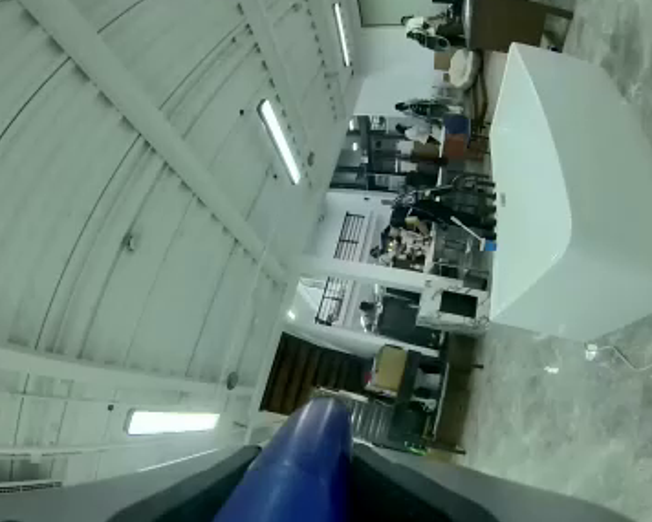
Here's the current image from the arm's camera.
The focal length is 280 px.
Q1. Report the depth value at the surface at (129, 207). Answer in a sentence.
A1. The surface at (129, 207) has a depth from the camera of 1.7 metres.

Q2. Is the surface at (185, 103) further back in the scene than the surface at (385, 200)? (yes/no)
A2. no

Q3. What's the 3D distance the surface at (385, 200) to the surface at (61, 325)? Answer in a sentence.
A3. The distance from the surface at (385, 200) to the surface at (61, 325) is 5.3 metres.

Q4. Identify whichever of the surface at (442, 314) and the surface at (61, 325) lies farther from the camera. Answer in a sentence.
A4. Looking at the surface at (442, 314) and the surface at (61, 325), the one further back is the surface at (442, 314).

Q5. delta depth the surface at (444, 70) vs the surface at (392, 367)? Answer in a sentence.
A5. The surface at (444, 70) is more remote from the camera than the surface at (392, 367) by 2.1 metres.

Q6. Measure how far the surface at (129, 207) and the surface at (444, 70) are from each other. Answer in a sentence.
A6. The surface at (129, 207) and the surface at (444, 70) are 6.4 metres apart.

